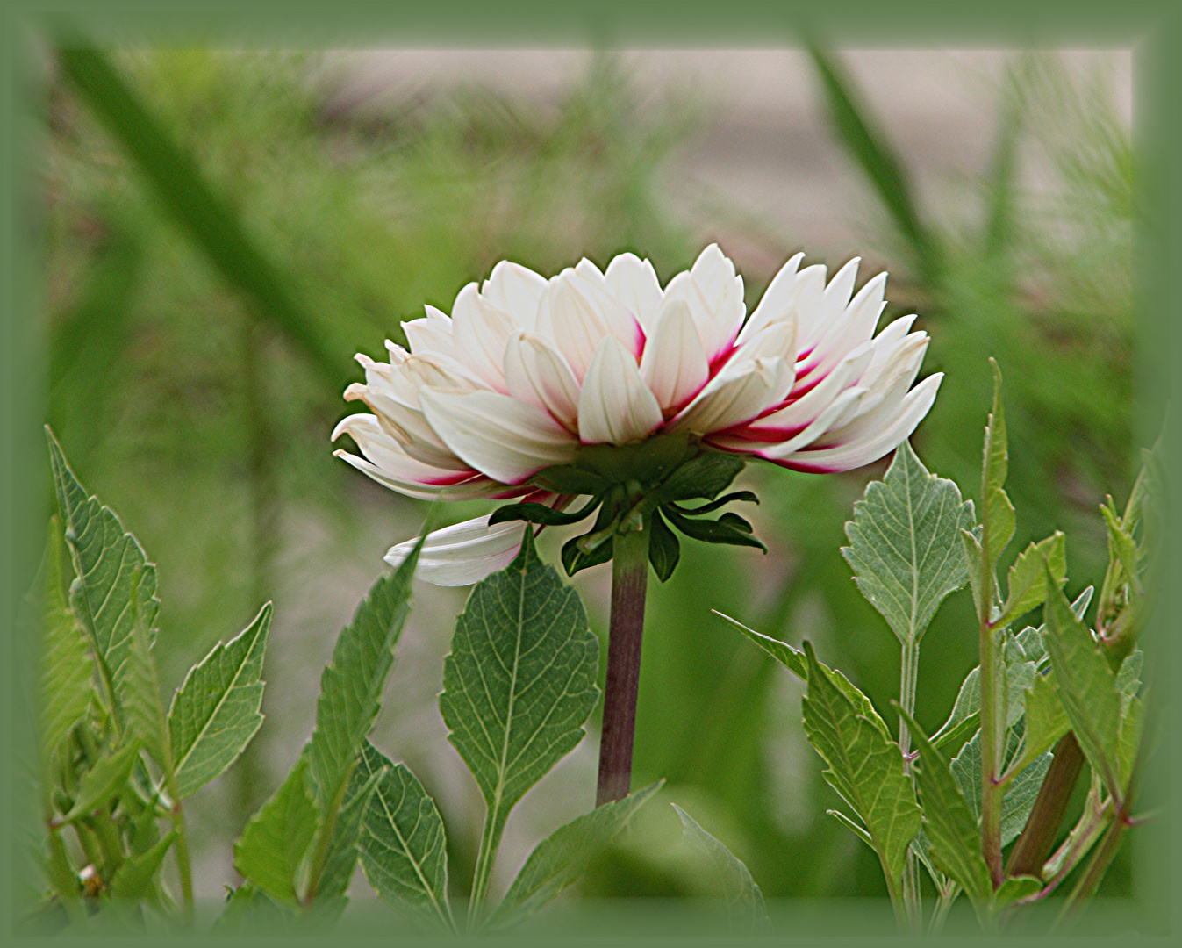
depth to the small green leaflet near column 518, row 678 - 26.8 cm
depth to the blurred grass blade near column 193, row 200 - 49.2 cm
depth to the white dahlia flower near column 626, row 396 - 27.8 cm
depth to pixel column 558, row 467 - 29.4 cm
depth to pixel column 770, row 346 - 28.2 cm
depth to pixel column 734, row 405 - 28.3 cm
